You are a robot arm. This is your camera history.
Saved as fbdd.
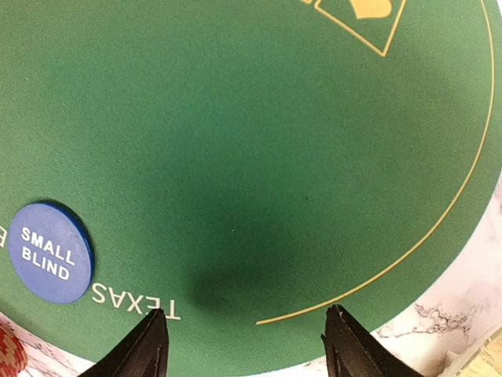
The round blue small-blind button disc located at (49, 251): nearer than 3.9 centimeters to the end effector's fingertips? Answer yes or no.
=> no
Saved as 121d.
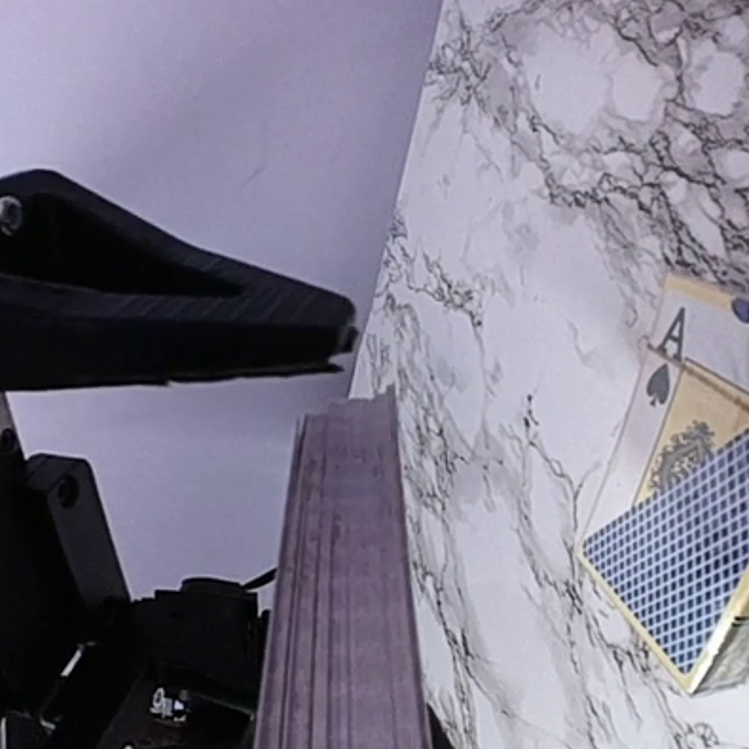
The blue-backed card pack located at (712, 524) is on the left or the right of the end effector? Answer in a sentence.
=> Relative to my fingers, the blue-backed card pack located at (712, 524) is on my right.
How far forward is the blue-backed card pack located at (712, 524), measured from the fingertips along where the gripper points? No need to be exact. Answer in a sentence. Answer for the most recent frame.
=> The along-axis distance from the fingertips to the blue-backed card pack located at (712, 524) works out to 5 centimeters.
